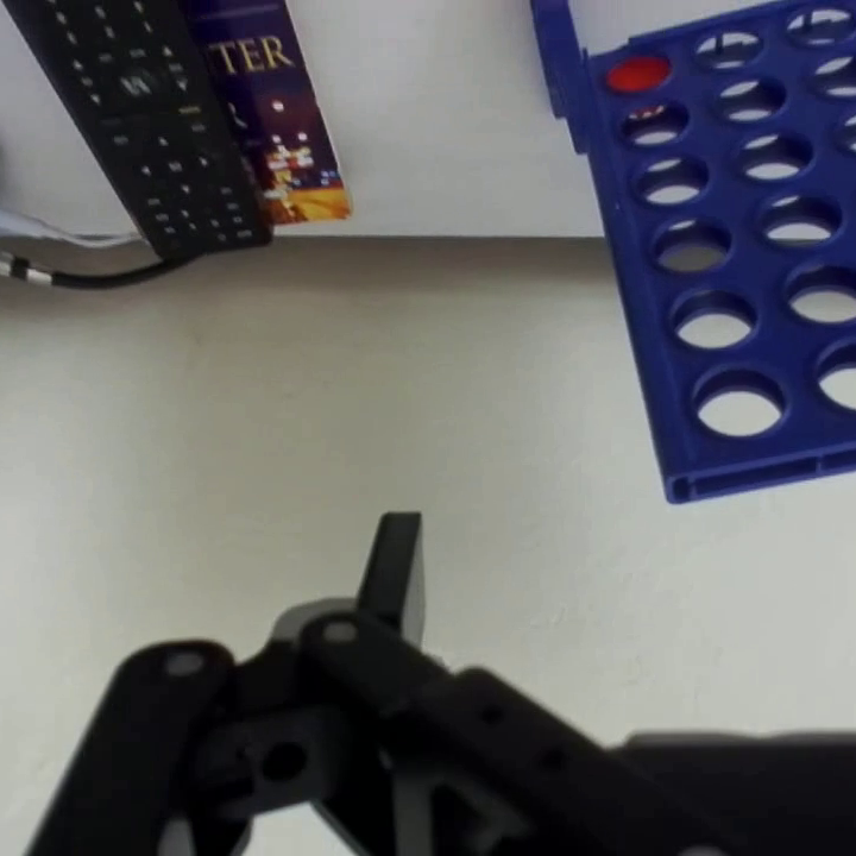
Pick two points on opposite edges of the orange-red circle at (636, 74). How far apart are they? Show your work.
Actual size ~ 2.4 cm
Edge pixels: (606, 78), (670, 70)
Size in pixels = sqrt((670 - 606)**2 + (78 - 70)**2) = 64 px
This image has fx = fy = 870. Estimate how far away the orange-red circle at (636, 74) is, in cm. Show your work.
Distance from the camera = focal length * actual size / size in pixels = 870 * 2.4 / 64 = 32.6 cm
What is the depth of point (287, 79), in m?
0.352
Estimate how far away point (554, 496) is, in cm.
44.3
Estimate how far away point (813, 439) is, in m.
0.234
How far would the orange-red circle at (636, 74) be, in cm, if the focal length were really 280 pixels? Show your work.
Distance from the camera = focal length * actual size / size in pixels = 280 * 2.4 / 64 = 10.5 cm
